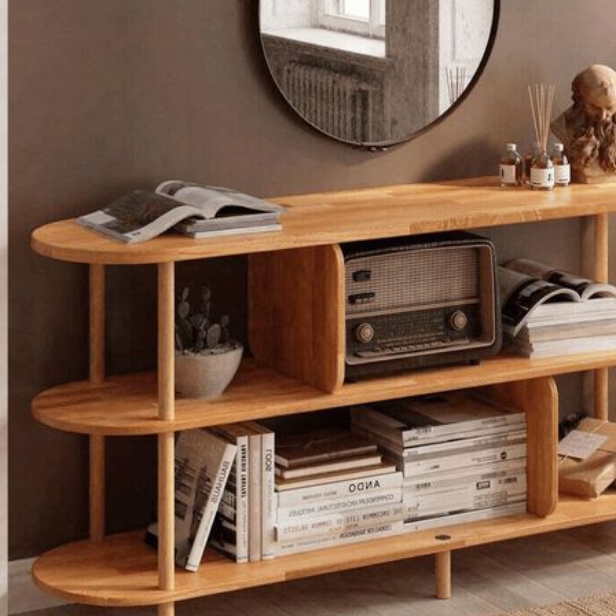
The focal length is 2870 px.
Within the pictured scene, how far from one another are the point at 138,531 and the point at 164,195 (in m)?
0.83

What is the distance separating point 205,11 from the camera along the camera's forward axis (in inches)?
217

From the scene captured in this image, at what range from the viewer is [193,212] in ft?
16.5

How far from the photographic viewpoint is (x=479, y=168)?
20.1 ft

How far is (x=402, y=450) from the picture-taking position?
18.5ft

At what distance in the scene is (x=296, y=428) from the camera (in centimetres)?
596

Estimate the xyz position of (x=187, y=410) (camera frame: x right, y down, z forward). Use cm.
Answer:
(-22, 19, 521)

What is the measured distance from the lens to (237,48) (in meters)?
5.59

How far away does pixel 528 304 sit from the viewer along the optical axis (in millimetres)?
5741

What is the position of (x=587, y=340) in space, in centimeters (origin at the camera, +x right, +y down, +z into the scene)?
(57, 7, 583)

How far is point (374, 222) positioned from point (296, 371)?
38cm

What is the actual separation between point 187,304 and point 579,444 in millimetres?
1141

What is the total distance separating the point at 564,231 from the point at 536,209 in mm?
867

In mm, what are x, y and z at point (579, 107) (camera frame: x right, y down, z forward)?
(563, -415, 5946)

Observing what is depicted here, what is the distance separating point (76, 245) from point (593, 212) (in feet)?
3.83

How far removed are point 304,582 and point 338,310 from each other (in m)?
0.81

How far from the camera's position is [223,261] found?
5.73 meters

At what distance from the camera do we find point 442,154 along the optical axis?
19.8 feet
